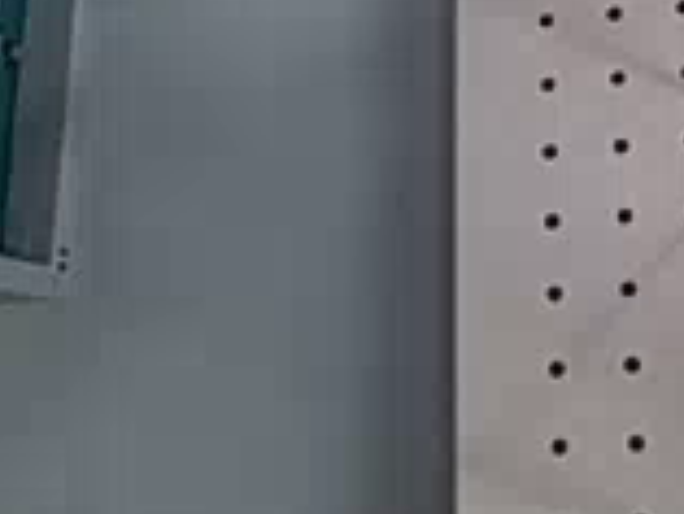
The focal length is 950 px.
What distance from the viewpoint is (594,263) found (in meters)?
0.357

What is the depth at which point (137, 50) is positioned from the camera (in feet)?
1.632

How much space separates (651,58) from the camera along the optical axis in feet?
1.194

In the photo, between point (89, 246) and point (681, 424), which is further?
point (89, 246)

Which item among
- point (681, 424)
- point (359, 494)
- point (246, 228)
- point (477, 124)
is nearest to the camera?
point (681, 424)

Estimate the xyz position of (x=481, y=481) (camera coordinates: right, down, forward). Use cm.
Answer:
(5.3, 8.5, 35.8)

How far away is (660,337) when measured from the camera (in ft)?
1.123

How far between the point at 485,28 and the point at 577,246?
10.4cm

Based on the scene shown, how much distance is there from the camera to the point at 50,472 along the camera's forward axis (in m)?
0.468

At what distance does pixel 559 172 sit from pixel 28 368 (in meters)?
0.266

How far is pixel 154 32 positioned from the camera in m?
0.496

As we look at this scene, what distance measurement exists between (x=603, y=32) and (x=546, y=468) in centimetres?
17.7

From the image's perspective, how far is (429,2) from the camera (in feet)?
1.453

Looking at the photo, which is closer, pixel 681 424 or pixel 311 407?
pixel 681 424

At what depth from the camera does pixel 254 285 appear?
1.470 ft

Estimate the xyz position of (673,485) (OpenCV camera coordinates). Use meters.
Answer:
(0.119, 0.084, 0.331)

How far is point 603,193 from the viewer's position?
0.361 m

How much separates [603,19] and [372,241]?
141 mm

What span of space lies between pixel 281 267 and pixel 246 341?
3.6 centimetres

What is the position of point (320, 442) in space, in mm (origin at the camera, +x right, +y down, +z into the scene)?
(-7, 79, 423)

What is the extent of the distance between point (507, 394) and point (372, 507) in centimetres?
8.6

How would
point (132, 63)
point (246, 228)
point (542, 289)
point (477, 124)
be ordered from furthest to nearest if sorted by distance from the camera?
1. point (132, 63)
2. point (246, 228)
3. point (477, 124)
4. point (542, 289)
